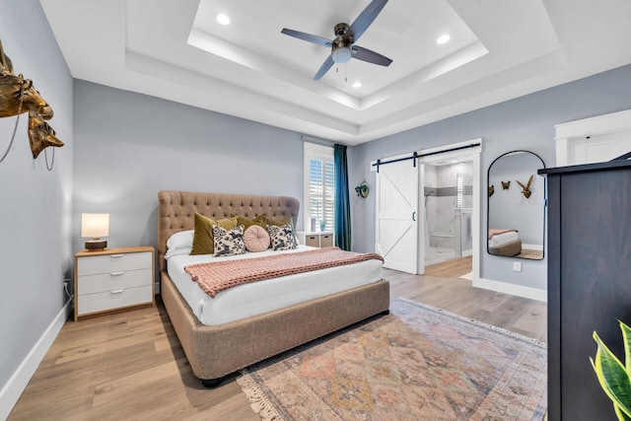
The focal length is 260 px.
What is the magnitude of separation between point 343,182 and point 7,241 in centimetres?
453

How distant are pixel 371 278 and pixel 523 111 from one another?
2.98 m

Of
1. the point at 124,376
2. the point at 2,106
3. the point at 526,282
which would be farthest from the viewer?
the point at 526,282

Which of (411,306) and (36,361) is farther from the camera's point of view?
(411,306)

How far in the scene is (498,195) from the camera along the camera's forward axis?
3578 mm

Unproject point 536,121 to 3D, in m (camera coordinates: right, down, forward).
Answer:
(2.78, -1.11, 3.24)

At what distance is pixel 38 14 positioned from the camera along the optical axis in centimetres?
186

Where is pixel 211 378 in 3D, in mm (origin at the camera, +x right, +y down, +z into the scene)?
(-642, 1034, 1593)

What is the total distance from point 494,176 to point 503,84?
1.20 metres

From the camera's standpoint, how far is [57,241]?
2.35 meters

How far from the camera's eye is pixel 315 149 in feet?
16.3

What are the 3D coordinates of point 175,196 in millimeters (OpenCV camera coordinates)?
(-1796, -176, 3301)

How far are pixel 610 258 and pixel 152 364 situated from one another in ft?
8.15

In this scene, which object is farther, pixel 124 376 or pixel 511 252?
pixel 511 252

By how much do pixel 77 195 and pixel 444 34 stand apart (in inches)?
169

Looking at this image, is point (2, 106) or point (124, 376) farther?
point (124, 376)

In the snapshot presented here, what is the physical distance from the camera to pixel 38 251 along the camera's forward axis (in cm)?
189

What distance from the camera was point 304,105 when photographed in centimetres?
394

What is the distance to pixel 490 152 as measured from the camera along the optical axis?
364 cm

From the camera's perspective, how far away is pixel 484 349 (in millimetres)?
2057

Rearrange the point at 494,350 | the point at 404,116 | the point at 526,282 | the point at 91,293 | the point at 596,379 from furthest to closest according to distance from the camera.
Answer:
the point at 404,116, the point at 526,282, the point at 91,293, the point at 494,350, the point at 596,379

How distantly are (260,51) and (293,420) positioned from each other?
332cm

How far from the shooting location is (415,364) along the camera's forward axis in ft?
6.09
